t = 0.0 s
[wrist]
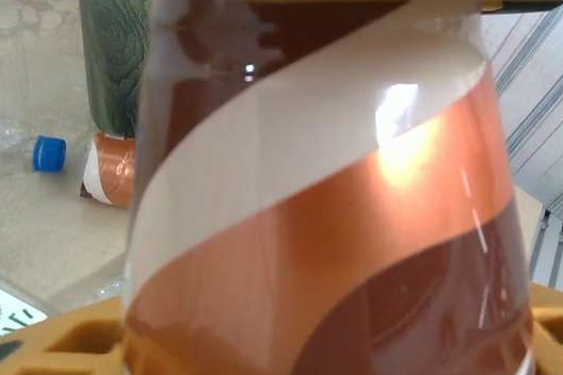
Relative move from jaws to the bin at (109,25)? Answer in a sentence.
Relative to the gripper's fingertips, the bin at (109,25) is positioned 6.9 in left, 0.3 in up and 10.4 in forward.

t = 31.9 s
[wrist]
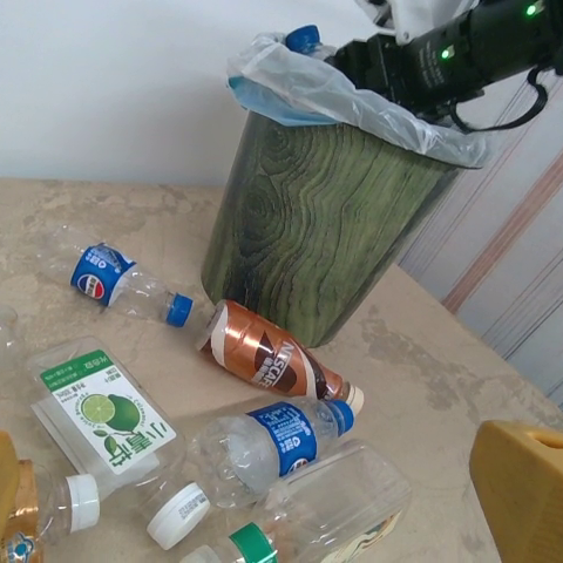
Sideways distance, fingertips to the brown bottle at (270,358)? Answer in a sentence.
Taken left-right from the claw, the brown bottle at (270,358) is located 1.1 in right.

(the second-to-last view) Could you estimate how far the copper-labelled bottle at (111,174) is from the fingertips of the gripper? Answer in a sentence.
Measured from the fingertips, the copper-labelled bottle at (111,174) is 11.4 in away.

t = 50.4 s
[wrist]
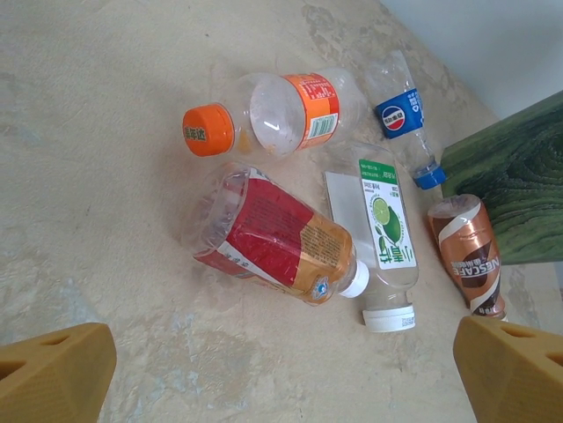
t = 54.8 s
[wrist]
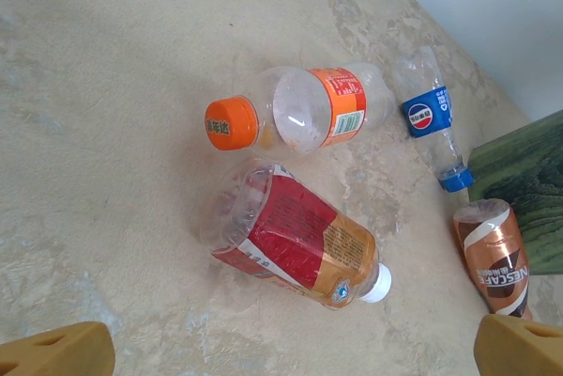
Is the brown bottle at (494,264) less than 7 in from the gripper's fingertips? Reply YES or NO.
NO

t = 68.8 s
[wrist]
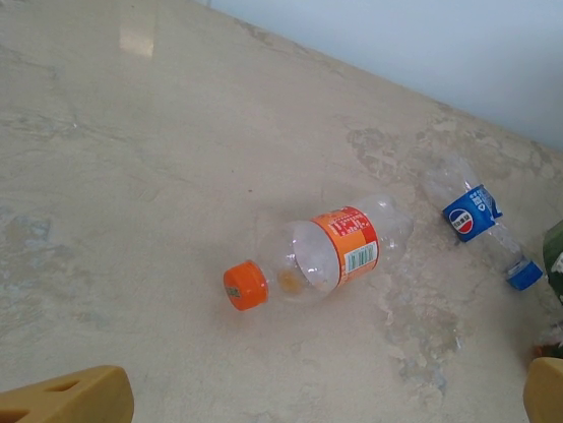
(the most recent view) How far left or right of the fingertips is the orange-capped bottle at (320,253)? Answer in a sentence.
The arm's lateral step to align the jaws with the orange-capped bottle at (320,253) is 0.1 in left.

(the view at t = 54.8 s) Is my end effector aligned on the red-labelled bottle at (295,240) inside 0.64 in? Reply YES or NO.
NO

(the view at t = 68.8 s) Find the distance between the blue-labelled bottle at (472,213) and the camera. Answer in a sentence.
The range from the camera to the blue-labelled bottle at (472,213) is 15.5 in.

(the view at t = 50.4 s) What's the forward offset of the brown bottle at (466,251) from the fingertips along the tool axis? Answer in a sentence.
The forward offset of the brown bottle at (466,251) from the gripper's fingertips along the tool axis is 9.4 in.

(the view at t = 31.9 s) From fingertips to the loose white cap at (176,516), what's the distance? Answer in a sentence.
The loose white cap at (176,516) is located 8.5 in from the end effector's fingertips.

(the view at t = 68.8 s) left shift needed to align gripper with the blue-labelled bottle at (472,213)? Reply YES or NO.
NO

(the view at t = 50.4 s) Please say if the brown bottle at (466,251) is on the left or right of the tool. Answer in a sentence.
For alignment with the brown bottle at (466,251), the direction of travel is right.

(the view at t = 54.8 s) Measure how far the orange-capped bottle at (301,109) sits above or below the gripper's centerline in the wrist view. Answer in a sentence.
The up/down move of the end effector in its own frame that lines it up with the orange-capped bottle at (301,109) is 0.9 in up.

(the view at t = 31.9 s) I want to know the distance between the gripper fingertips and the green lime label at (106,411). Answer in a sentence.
The separation between the fingertips and the green lime label at (106,411) measures 9.6 in.

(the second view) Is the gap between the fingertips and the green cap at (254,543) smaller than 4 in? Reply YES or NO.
NO

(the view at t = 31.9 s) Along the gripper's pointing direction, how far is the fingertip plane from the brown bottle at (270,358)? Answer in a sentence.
The approach depth from the fingertips to the brown bottle at (270,358) is about 10.4 in.

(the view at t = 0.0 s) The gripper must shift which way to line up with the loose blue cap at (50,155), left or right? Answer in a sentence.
Measured against the claw, the loose blue cap at (50,155) lies left.

